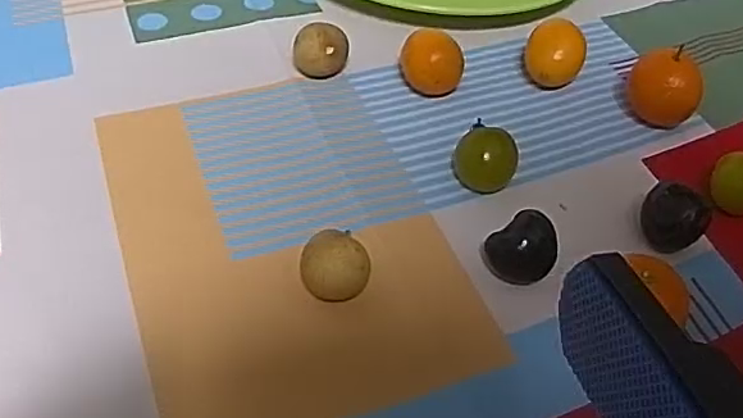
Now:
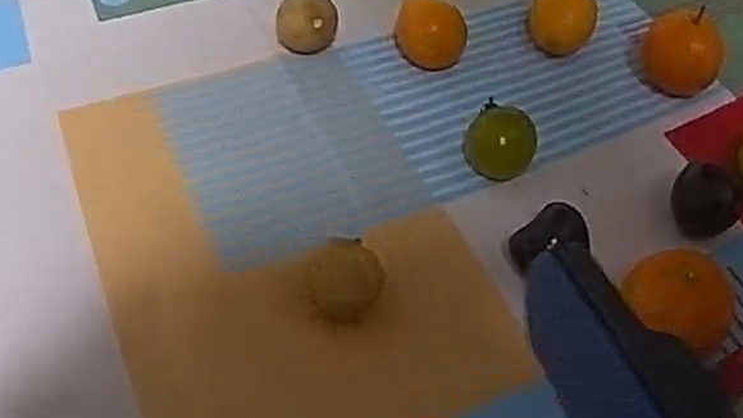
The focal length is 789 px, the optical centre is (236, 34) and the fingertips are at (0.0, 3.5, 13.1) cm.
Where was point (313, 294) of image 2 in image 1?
[306, 279]
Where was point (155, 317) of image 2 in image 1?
[168, 293]
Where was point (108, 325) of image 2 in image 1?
[126, 298]
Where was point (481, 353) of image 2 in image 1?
[455, 337]
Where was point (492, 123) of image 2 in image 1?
[477, 141]
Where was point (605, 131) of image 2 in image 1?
[587, 155]
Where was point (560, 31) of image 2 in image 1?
[550, 66]
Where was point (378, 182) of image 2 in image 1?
[375, 190]
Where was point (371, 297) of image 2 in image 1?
[358, 285]
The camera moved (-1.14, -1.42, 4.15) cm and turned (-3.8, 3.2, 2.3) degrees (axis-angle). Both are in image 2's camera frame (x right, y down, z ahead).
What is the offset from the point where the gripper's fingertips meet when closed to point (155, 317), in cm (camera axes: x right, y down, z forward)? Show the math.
Same point in image 1: (168, 293)
Lens distortion: small
With the camera's turn undone = (168, 293) rotated by (3.8, -3.2, -2.3) degrees = (134, 241)
Shift in y = 241 - 317 = -76 px
Pixels from centre = 241 - 34 = 207 px
Depth = (focal length * move down - pixels from centre * move ahead) / shift = (789 * (-1.42) - 207 * 4.15) / (-76) = (-1120.38 - 859.05) / (-76) = -1979.43 / (-76) = 26.0 cm
Right of the camera: about -2.8 cm
Down from the camera: about 9.8 cm
From the fingertips = (right, down, depth) - fingertips = (-2.8, 9.8, 26.0) - (0.0, 3.5, 13.1) = (-2.8, 6.3, 12.9) cm
Would closing now pinch that exact spot? no
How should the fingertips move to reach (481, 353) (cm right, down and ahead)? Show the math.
Same point in image 1: (455, 337)
Lens distortion: large, but it mostly cancels out here
With the camera's turn undone = (455, 337) rotated by (3.8, -3.2, -2.3) degrees = (414, 267)
Shift in y = 267 - 353 = -86 px
Pixels from centre = 267 - 34 = 233 px
Depth = (focal length * move down - pixels from centre * move ahead) / shift = (789 * (-1.42) - 233 * 4.15) / (-86) = (-1120.38 - 966.95) / (-86) = -2087.33 / (-86) = 24.3 cm
Right of the camera: about 8.3 cm
Down from the camera: about 10.8 cm
From the fingertips = (right, down, depth) - fingertips = (8.3, 10.8, 24.3) - (0.0, 3.5, 13.1) = (8.3, 7.3, 11.2) cm
Would closing now pinch that exact spot? no
